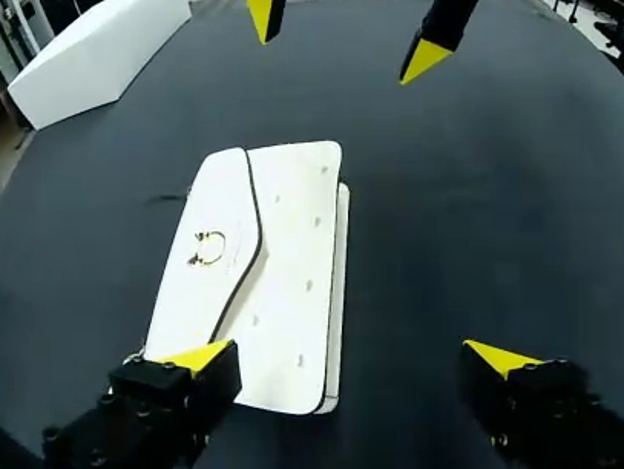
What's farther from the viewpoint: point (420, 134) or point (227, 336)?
point (420, 134)
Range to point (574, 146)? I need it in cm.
about 29.8 cm
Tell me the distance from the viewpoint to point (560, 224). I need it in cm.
about 25.2 cm
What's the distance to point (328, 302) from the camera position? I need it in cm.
about 19.5 cm
